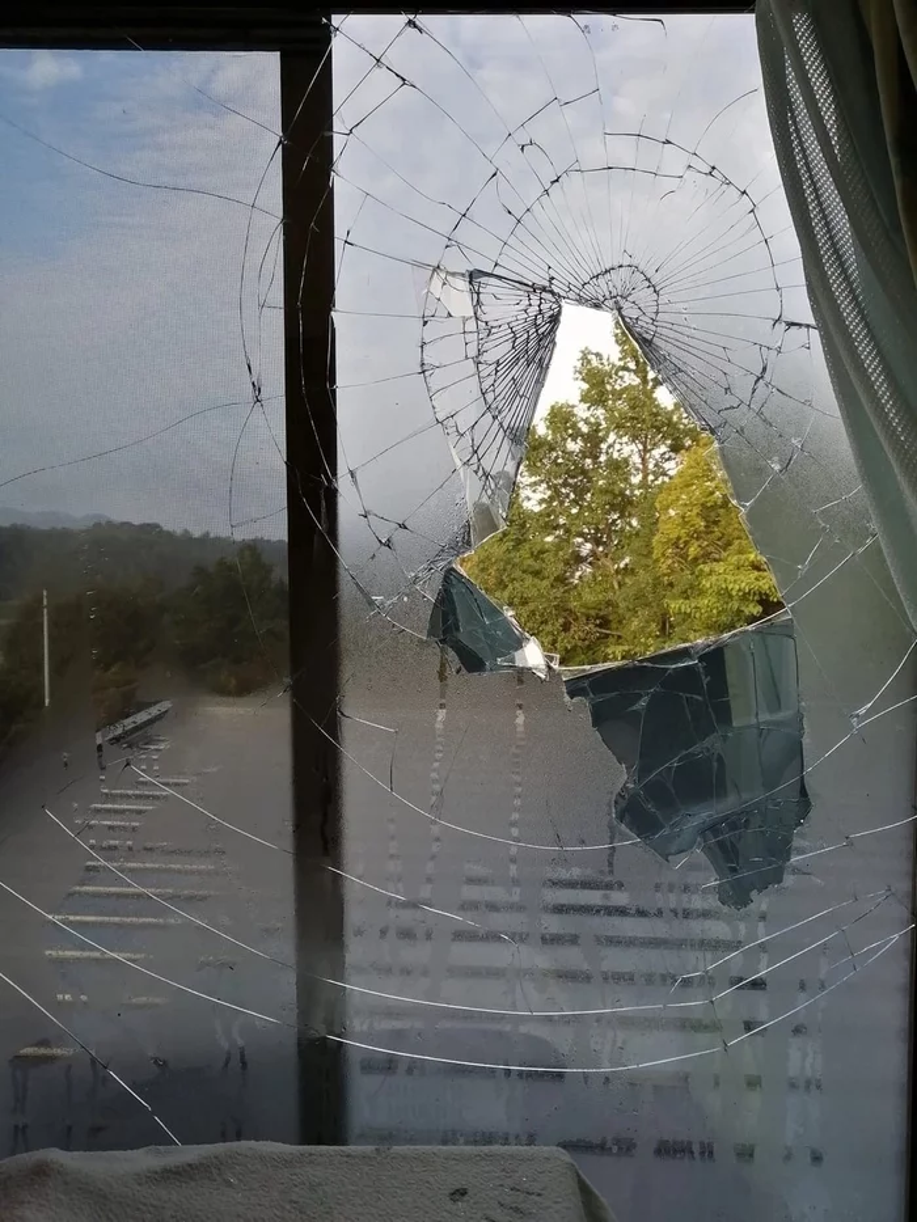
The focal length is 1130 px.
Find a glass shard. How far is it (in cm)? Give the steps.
Pixel: (710, 752)
Endpoints: (676, 650), (749, 901)
Span in the image = sqrt((749 - 676)^2 + (901 - 650)^2) = 261 px
Physical span: about 20.0 cm
Distance from the camera = focal length * physical span / span in the image = 1130 * 20.0 / 261 = 86.6 cm
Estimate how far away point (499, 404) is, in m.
0.85
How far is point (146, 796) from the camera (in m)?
0.87
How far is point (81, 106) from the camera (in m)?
0.84
